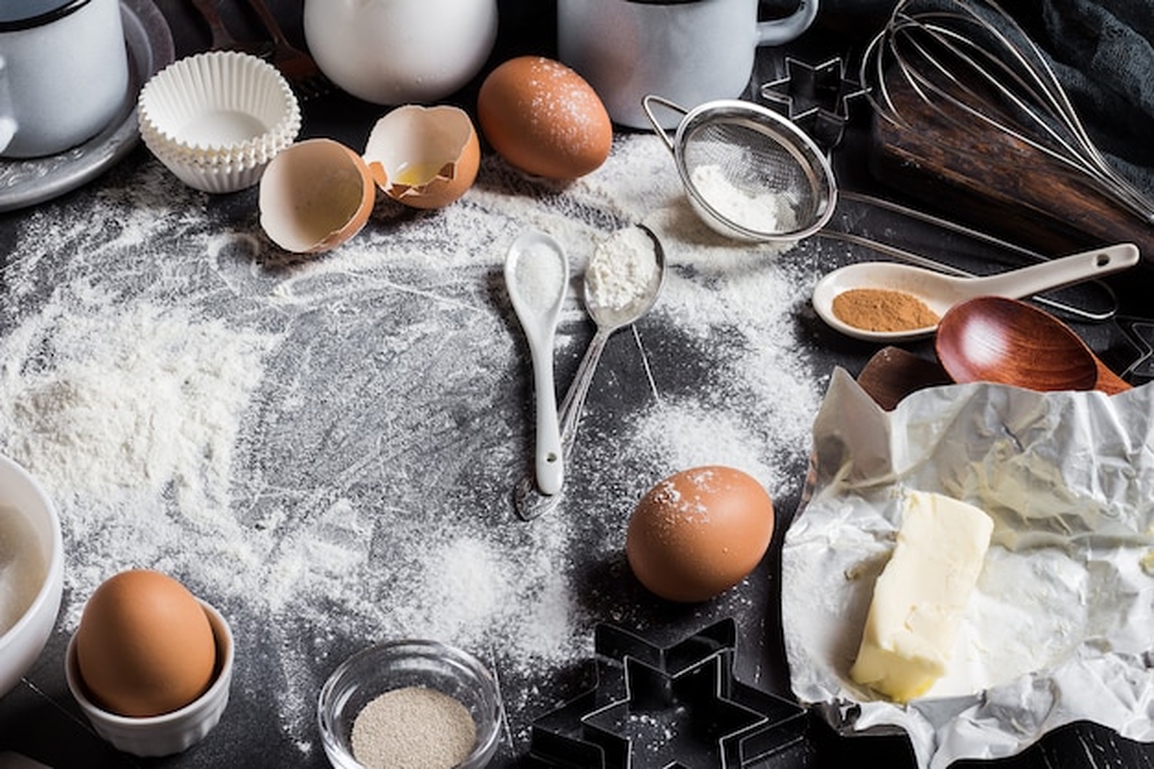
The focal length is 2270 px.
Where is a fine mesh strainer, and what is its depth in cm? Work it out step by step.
Location: (786, 187)
Edges: (646, 113), (1110, 316)
Size in the image = sqrt((1110 - 646)**2 + (316 - 113)**2) = 506 px
Actual size ~ 21.7 cm
Distance from the camera = focal length * actual size / size in the image = 2270 * 21.7 / 506 = 97.3 cm
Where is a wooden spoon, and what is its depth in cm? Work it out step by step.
Location: (1018, 349)
Edges: (939, 327), (1129, 384)
Size in the image = sqrt((1129 - 939)**2 + (384 - 327)**2) = 198 px
Actual size ~ 7.9 cm
Distance from the camera = focal length * actual size / size in the image = 2270 * 7.9 / 198 = 90.6 cm
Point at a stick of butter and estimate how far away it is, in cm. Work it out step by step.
Location: (922, 596)
Edges: (885, 694), (957, 500)
Size in the image = sqrt((957 - 885)**2 + (694 - 500)**2) = 207 px
Actual size ~ 7.4 cm
Distance from the camera = focal length * actual size / size in the image = 2270 * 7.4 / 207 = 81.1 cm
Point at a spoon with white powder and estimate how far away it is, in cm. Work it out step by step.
Location: (609, 310)
Edges: (528, 517), (646, 229)
Size in the image = sqrt((646 - 528)**2 + (517 - 229)**2) = 311 px
Actual size ~ 12.7 cm
Distance from the camera = focal length * actual size / size in the image = 2270 * 12.7 / 311 = 92.7 cm
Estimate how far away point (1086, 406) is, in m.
0.85
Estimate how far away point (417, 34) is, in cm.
95.8
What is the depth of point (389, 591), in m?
0.84
